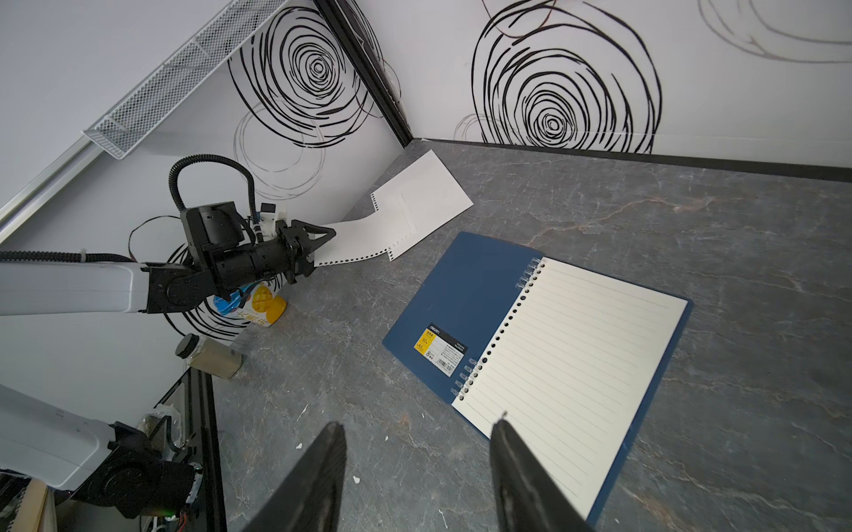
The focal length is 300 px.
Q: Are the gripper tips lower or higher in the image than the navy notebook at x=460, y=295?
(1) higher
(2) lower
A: (2) lower
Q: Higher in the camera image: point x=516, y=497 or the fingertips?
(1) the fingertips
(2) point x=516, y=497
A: (1) the fingertips
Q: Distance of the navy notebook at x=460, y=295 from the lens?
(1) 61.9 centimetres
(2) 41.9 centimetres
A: (2) 41.9 centimetres
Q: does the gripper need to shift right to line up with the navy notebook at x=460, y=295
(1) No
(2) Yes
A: (2) Yes
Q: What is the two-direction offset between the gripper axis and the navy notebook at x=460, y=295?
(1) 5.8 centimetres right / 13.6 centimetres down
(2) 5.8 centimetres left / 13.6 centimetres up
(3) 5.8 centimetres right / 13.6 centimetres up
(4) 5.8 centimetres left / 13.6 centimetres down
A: (1) 5.8 centimetres right / 13.6 centimetres down
